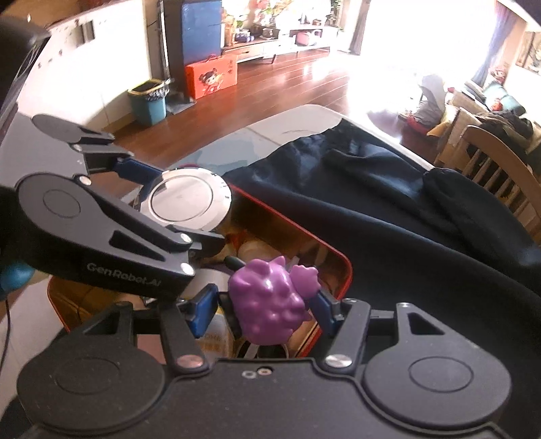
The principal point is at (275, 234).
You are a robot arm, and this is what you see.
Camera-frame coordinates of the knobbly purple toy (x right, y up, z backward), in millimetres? (1, -34, -119)
